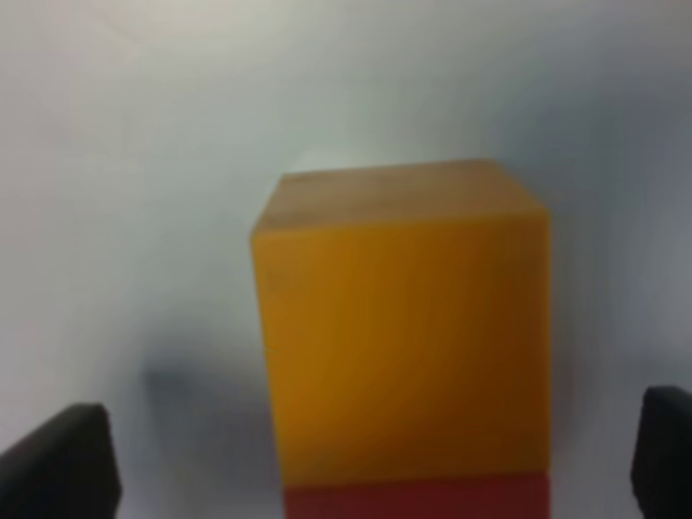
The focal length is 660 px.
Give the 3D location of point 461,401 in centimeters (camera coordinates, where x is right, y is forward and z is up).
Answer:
(1.7, 10.0, -2.1)

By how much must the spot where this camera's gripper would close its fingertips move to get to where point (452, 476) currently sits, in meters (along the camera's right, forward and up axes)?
(0.014, -0.017, -0.004)

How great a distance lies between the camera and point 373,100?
4.98 inches

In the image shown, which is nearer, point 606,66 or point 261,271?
point 261,271

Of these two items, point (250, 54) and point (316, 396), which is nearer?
point (316, 396)

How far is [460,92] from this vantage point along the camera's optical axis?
127 mm

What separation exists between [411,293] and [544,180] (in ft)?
0.173

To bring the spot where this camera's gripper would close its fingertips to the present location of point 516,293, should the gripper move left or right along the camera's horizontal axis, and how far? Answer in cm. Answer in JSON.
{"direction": "right", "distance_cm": 2.2}

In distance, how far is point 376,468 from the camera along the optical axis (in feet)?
0.337

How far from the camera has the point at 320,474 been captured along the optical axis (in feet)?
0.338

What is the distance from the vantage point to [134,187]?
0.425 ft

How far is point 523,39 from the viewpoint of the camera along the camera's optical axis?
12.4 centimetres

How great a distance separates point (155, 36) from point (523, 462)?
9.8 centimetres

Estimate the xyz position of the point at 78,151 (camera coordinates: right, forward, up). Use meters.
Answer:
(-0.052, 0.127, 0.021)

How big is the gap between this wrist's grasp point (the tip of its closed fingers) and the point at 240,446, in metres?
0.039

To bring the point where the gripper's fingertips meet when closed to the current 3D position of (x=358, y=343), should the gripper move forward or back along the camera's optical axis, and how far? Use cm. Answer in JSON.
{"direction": "back", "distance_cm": 2.4}

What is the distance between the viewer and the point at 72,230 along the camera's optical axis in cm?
13.2

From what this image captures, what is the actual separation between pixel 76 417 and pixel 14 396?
4.1 centimetres

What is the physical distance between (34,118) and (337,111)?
5.7 cm

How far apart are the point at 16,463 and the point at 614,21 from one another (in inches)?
4.92

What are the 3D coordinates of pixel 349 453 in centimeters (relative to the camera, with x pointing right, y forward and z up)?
(0.0, 10.2, -3.0)

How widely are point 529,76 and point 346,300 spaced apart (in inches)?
2.46

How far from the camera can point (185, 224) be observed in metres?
0.132

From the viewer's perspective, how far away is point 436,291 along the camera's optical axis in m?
0.094

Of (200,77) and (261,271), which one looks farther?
(200,77)
